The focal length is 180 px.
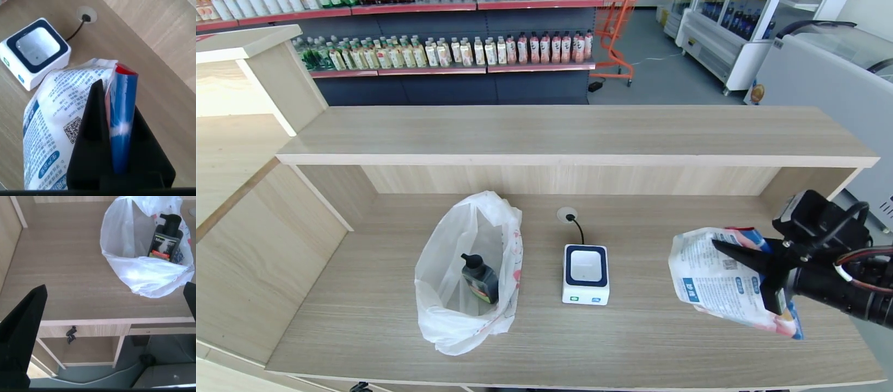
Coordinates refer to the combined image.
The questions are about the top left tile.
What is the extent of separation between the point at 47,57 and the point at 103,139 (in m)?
0.293

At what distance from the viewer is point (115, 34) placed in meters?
0.485

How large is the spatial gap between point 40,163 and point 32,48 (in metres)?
0.275

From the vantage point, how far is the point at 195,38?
0.409 m

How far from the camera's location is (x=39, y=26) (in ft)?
1.132

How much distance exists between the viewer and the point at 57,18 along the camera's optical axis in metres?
0.439

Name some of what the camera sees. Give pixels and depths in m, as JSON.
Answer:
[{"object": "packet", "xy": [62, 135], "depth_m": 0.112}, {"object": "scanner", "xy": [34, 51], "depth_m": 0.334}]

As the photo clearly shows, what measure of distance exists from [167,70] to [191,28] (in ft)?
0.428

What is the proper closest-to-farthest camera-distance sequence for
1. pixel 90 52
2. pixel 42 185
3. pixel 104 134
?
1. pixel 104 134
2. pixel 42 185
3. pixel 90 52

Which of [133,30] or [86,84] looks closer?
[86,84]

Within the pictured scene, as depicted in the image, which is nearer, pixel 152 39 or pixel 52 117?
pixel 52 117

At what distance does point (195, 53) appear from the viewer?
0.431m

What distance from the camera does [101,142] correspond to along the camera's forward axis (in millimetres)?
77

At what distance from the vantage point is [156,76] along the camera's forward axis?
0.486m

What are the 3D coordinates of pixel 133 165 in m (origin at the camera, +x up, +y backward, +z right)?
(-0.026, -0.069, 0.014)

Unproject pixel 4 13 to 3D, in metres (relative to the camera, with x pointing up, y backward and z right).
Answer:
(0.193, -0.398, -0.216)

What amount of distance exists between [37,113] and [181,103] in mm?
439

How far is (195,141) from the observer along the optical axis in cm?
46.2
